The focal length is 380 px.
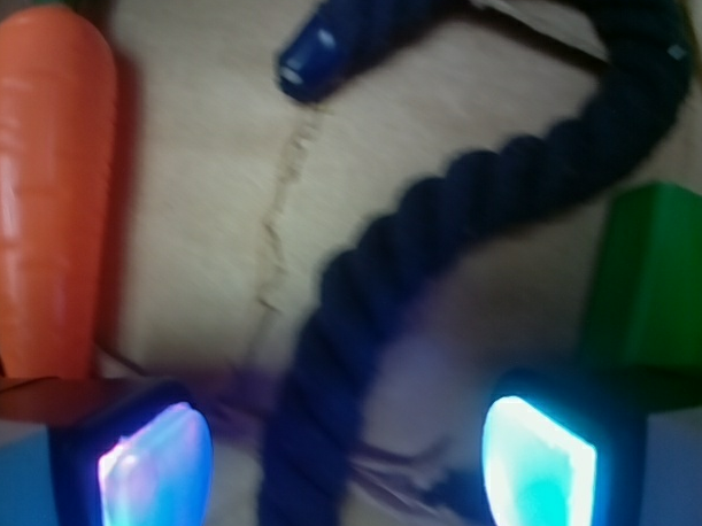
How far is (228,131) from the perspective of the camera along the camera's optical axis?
0.292 feet

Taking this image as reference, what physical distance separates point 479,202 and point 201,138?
65 millimetres

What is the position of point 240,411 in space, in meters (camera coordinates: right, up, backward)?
(-0.026, -0.035, -0.086)

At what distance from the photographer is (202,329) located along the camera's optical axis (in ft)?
0.284

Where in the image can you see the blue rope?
(445, 226)

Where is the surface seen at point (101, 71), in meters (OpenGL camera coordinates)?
(-0.054, 0.042, -0.077)

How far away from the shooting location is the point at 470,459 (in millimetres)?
85

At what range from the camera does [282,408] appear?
70mm

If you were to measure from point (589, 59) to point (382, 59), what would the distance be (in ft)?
0.167

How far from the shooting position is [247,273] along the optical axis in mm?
87

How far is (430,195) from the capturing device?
0.244 ft

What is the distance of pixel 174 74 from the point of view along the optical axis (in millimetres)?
90

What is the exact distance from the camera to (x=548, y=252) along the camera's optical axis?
0.287 feet

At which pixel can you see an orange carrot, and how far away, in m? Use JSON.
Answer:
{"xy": [48, 185], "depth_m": 0.070}

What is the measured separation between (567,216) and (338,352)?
6.2cm

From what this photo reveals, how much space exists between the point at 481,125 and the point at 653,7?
0.141ft

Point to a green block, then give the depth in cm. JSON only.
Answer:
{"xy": [652, 277], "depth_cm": 7.5}
